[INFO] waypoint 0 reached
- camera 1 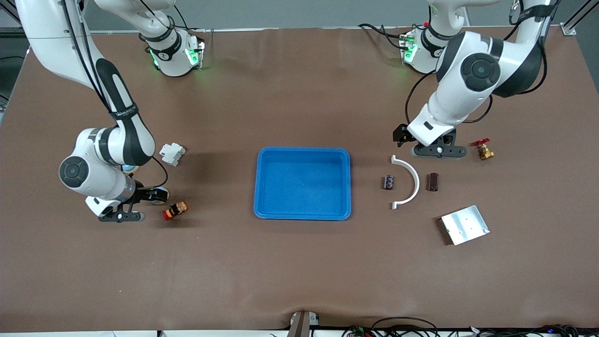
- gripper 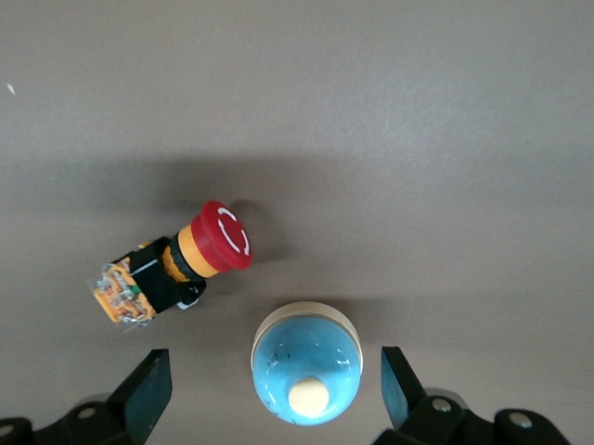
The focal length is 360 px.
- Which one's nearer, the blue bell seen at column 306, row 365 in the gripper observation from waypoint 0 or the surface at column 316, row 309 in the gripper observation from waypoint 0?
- the blue bell seen at column 306, row 365 in the gripper observation from waypoint 0
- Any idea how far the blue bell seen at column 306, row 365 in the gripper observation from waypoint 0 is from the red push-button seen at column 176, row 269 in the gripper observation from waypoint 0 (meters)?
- 0.081m
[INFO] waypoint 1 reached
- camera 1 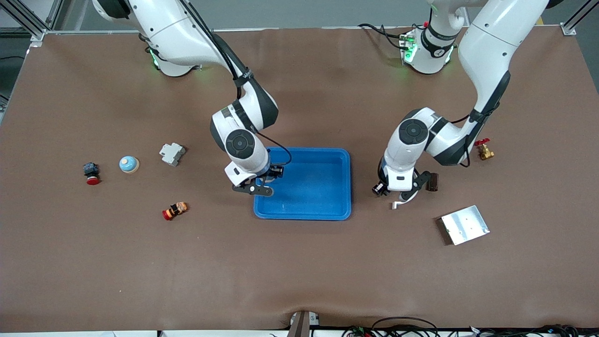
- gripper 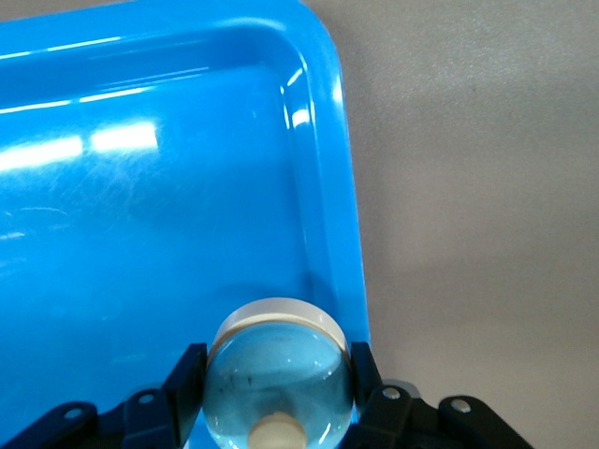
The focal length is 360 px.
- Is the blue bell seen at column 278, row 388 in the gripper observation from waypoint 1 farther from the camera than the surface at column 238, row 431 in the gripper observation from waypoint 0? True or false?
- false
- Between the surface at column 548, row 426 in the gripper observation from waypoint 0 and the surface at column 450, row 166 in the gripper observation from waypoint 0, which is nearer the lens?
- the surface at column 548, row 426 in the gripper observation from waypoint 0
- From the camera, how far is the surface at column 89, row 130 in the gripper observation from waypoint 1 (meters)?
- 0.176m
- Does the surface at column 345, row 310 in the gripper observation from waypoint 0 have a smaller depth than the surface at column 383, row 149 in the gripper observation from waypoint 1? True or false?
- false
